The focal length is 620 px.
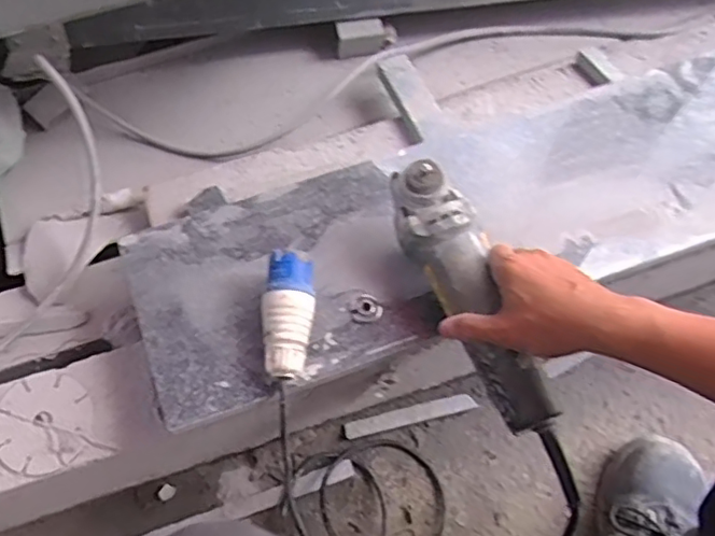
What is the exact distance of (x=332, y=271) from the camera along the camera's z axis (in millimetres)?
629

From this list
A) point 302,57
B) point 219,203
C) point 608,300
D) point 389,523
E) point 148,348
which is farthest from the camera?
point 302,57

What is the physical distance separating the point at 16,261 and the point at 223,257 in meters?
0.270

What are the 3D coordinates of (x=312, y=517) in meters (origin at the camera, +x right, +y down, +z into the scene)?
(-0.058, 0.311, 0.771)

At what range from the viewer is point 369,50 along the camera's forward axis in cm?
86.8

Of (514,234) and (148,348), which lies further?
(514,234)

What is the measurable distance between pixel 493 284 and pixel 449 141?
0.789 ft

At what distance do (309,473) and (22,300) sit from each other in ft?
1.365

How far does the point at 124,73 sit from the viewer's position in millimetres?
809

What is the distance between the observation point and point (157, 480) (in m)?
0.747

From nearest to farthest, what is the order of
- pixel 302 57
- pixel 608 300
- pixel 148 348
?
pixel 608 300, pixel 148 348, pixel 302 57

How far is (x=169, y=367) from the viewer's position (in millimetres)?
564

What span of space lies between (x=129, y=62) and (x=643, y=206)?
2.138ft

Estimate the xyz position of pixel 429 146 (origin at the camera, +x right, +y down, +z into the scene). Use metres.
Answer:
(0.077, -0.137, 0.717)

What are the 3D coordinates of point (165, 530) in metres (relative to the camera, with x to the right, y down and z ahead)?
(-0.238, 0.325, 0.736)

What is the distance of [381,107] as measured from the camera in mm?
830

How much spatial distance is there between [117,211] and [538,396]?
511mm

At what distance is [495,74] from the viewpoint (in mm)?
895

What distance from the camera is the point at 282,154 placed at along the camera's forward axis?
2.493 ft

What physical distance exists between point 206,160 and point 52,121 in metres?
0.228

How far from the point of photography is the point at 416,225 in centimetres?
58.5

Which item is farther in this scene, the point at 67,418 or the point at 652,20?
the point at 652,20

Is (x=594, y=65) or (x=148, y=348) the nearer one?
(x=148, y=348)
